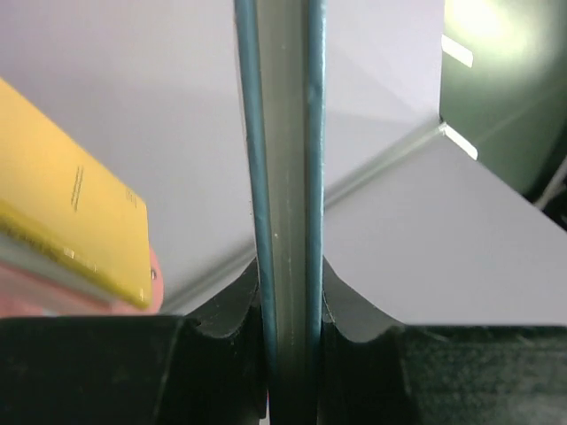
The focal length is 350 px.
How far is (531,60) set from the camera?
178.5cm

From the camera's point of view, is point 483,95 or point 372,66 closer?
point 372,66

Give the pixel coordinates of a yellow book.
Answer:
[75, 222]

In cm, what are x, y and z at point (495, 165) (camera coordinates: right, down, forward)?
(140.9, -32.6, 232.8)

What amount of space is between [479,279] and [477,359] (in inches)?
27.92

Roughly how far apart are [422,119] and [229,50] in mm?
522

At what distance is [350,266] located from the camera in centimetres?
73.7

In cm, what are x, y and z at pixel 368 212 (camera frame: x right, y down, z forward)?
(18.0, -0.2, 77.9)

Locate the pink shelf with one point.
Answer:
(27, 287)

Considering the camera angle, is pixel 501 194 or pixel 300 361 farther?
pixel 501 194

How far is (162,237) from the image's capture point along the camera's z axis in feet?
2.24

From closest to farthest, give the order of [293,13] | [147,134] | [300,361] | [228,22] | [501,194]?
[293,13], [300,361], [228,22], [147,134], [501,194]

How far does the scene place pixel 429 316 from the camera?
25.29 inches

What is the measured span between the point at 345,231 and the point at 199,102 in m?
0.42

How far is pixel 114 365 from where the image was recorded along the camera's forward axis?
3.2 centimetres

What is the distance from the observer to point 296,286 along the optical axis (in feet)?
0.24

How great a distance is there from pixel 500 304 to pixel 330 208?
38.7cm

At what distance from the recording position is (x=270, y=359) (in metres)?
0.08

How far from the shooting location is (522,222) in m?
0.66
